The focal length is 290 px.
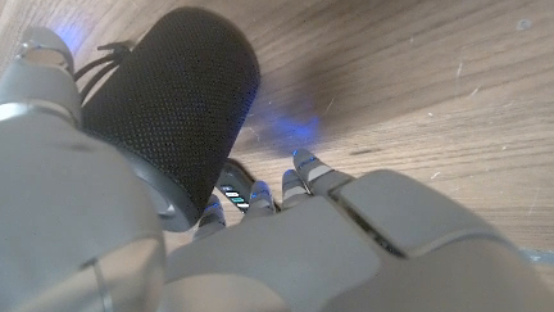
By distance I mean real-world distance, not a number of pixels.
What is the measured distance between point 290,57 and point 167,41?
0.237ft

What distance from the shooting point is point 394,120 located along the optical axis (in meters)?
0.19

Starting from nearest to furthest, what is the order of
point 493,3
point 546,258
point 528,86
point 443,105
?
point 493,3 < point 528,86 < point 443,105 < point 546,258

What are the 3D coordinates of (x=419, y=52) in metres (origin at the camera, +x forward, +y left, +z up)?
(0.152, -0.070, 0.048)

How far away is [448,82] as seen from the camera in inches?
6.32

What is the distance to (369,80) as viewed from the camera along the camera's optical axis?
0.17 meters

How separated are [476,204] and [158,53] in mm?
232

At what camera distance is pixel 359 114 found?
194 millimetres

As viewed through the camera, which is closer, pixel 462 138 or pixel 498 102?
pixel 498 102

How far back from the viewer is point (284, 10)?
0.505 ft

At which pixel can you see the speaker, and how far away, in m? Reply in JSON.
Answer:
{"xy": [171, 107], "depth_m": 0.131}

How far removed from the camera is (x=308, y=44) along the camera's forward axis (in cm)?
16.5

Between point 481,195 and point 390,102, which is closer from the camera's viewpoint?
point 390,102

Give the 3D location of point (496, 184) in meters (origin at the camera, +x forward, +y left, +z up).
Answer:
(0.205, -0.139, -0.016)

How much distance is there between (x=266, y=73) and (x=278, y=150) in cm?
7.5

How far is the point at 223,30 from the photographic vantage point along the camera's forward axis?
161 millimetres

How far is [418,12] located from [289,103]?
0.294 feet

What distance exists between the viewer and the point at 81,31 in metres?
0.21
